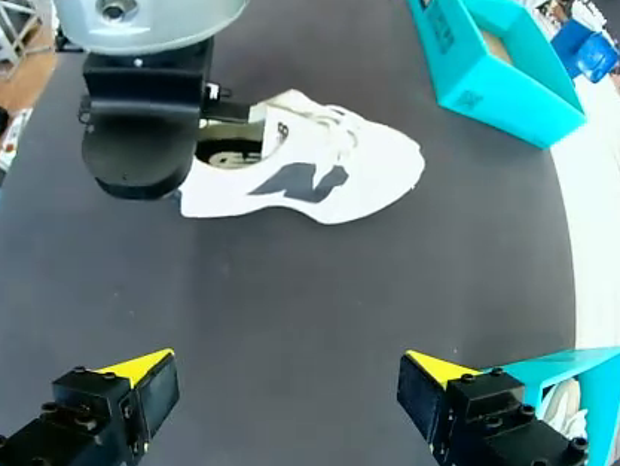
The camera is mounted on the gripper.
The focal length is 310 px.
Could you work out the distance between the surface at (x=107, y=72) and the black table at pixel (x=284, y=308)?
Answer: roughly 27.2 cm
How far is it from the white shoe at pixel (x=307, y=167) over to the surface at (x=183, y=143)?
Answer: roughly 13.4 cm
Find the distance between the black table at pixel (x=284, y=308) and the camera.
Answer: roughly 32.4 cm
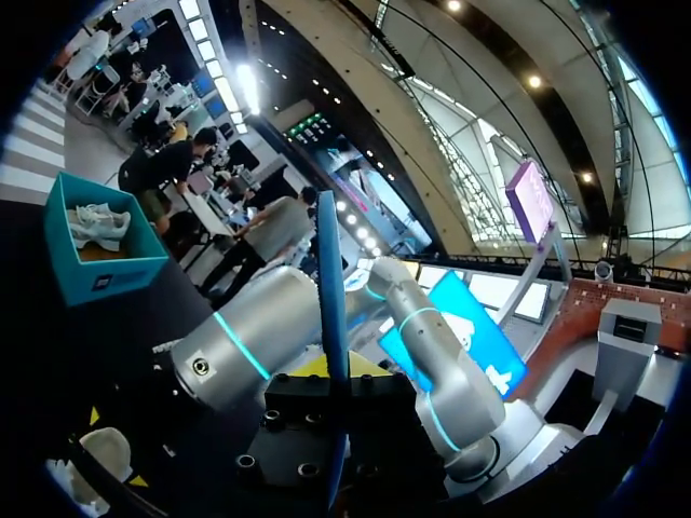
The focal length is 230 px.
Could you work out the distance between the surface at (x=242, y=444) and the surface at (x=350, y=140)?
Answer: roughly 700.9 cm
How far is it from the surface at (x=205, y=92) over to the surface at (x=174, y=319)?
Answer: roughly 646.9 cm
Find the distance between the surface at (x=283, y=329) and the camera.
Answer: roughly 22.1 cm
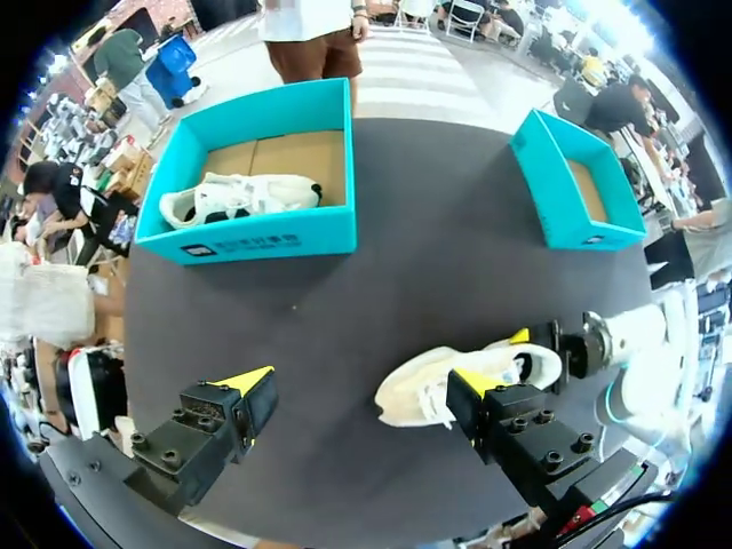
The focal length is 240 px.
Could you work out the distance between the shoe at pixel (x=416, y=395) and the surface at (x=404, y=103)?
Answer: roughly 197.6 cm
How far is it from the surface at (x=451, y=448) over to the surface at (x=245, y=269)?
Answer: roughly 48.5 cm
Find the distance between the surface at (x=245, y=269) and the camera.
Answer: roughly 39.4 cm
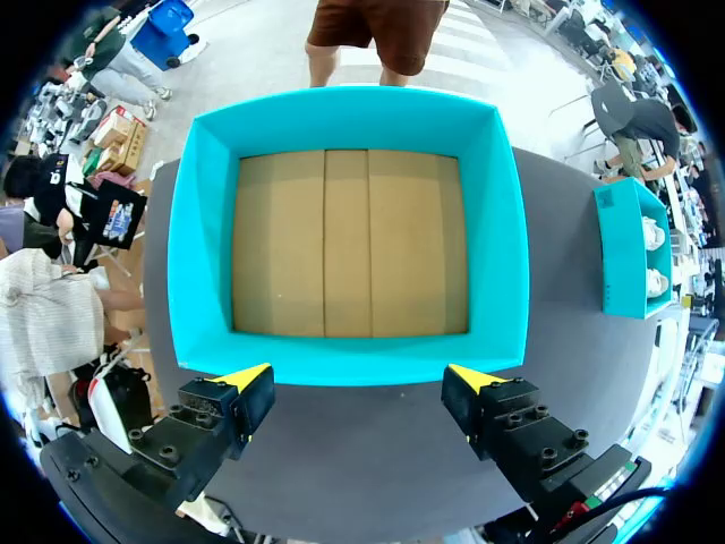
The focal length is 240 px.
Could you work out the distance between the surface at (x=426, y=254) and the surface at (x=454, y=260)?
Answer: roughly 4.5 cm
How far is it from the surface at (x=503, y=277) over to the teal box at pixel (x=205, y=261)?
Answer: roughly 36.3 cm
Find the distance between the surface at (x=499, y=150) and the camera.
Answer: roughly 21.3 cm
